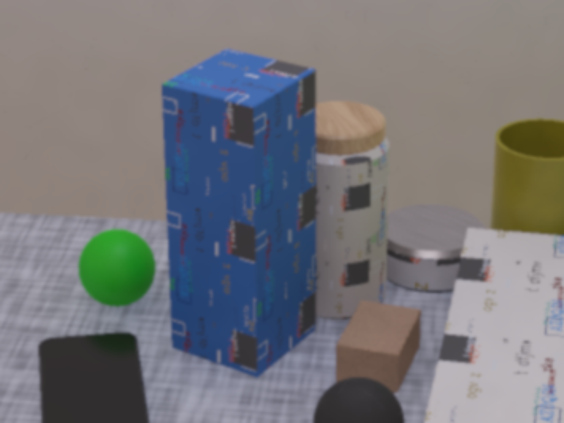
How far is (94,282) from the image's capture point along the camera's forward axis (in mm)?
1204

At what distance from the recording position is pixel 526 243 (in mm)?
1203

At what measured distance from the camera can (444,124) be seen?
1617mm

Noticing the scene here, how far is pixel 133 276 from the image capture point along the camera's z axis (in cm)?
120.2

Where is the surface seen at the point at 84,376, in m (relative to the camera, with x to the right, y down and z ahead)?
(-0.133, 0.111, 1.133)

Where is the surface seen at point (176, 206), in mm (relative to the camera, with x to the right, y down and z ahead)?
(-71, -3, 1124)

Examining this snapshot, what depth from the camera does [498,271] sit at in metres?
1.166

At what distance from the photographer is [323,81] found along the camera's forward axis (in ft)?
5.286

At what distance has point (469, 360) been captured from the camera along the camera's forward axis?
3.489ft

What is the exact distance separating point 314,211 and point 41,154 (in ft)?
1.939

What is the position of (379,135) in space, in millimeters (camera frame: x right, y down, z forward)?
(67, -52, 1161)

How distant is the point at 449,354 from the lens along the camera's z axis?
107.0cm

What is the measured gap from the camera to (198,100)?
107.7 cm
